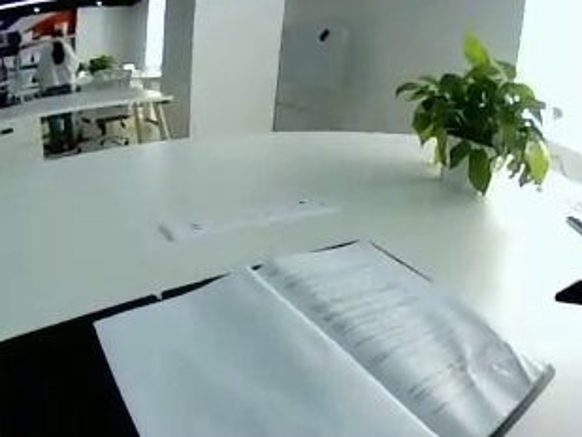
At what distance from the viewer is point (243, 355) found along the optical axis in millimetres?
320

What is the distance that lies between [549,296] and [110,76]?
15.526ft

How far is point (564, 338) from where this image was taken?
39.6 cm

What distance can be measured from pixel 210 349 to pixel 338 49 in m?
3.247

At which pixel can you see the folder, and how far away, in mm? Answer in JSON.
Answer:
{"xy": [44, 405], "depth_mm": 241}

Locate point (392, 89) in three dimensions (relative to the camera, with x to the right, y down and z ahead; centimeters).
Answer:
(77.1, -102.2, 289.4)

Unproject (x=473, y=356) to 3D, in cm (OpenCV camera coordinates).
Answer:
(17.7, 12.3, 33.3)

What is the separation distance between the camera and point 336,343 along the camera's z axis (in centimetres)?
33.8

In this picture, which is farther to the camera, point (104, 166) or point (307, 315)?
point (104, 166)

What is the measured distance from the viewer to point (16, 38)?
3.566 meters

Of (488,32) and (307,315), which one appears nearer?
(307,315)

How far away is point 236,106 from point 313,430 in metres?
2.963

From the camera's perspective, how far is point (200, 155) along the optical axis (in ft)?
3.079

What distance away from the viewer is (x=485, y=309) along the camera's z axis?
43.3 cm

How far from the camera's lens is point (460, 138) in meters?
0.843

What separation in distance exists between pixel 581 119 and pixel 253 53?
7.536ft

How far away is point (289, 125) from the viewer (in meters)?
3.867

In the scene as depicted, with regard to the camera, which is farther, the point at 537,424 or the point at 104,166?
the point at 104,166
